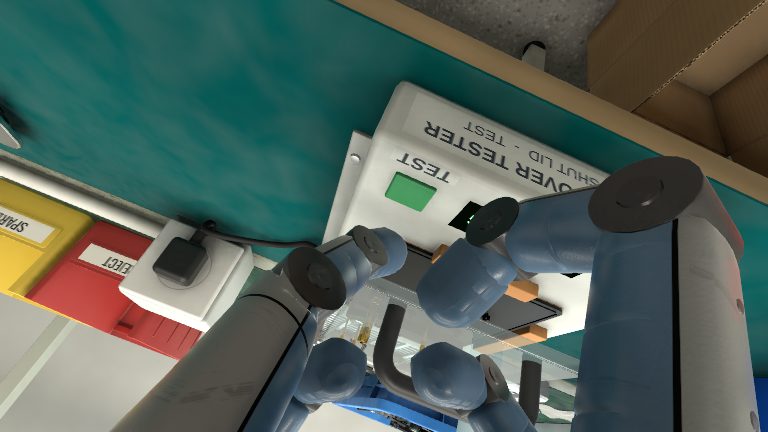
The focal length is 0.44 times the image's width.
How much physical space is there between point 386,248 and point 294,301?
0.055 meters

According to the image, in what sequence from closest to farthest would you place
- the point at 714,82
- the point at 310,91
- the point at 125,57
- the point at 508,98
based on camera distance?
the point at 508,98 → the point at 310,91 → the point at 125,57 → the point at 714,82

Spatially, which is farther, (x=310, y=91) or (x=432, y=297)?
(x=310, y=91)

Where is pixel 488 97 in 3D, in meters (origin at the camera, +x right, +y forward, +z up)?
(0.047, 0.156, 0.053)

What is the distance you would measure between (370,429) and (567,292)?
1339mm

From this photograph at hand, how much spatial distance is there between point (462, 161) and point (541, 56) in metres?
0.831

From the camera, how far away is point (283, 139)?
22.5 centimetres

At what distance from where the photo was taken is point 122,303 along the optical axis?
632 millimetres

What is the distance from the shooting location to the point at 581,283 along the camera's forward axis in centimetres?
18.0

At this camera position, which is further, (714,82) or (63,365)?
(63,365)

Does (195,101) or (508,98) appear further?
(195,101)

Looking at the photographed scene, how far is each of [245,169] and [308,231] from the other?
0.272 feet

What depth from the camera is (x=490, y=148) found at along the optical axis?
0.152 metres

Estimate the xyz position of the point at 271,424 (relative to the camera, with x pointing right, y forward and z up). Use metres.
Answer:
(-0.017, 0.053, -0.032)

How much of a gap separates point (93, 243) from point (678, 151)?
0.627m

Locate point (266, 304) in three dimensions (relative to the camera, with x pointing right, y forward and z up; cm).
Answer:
(-2.2, 6.6, -1.7)

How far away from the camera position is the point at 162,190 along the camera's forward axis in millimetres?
351

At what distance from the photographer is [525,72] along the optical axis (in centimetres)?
16.0

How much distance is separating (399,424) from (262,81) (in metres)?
1.048

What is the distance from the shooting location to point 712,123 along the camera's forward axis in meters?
0.760

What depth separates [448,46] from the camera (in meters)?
0.154

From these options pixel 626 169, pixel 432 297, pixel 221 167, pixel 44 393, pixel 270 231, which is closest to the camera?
pixel 626 169

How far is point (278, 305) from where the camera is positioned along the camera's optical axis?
67mm
